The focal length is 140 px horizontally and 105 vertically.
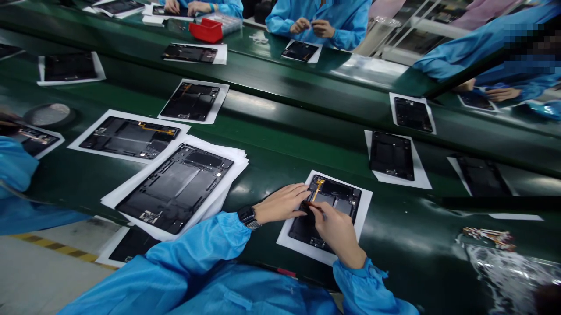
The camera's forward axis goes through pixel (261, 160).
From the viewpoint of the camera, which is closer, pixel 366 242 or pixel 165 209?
pixel 165 209

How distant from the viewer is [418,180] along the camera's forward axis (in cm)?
46.5

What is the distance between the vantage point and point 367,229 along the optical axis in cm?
37.2

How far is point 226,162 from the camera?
35.7cm

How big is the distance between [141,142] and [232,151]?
0.938 feet

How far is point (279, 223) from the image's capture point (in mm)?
361

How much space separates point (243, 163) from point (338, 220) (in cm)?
26.6

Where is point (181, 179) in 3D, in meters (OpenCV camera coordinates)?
(-0.195, 0.062, 0.333)

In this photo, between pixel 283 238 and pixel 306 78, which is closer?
pixel 283 238

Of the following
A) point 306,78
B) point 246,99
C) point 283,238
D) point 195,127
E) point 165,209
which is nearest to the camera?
point 165,209

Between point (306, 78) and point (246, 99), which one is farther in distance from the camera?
point (306, 78)

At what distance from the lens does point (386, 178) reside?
17.66 inches

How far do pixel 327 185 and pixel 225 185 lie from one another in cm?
30.0

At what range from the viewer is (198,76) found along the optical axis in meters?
0.571

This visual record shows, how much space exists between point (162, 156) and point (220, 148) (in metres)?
0.144

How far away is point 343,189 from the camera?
412mm

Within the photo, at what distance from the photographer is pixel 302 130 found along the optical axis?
1.645 ft

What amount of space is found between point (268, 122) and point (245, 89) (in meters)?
0.236

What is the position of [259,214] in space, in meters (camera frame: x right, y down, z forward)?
(-0.002, 0.162, 0.303)

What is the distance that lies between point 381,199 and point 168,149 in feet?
2.108

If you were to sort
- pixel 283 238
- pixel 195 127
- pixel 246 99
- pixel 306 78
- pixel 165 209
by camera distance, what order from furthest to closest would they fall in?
pixel 306 78
pixel 246 99
pixel 195 127
pixel 283 238
pixel 165 209

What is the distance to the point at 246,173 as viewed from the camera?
1.378 feet

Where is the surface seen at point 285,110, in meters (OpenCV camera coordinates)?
(0.097, -0.262, 0.537)
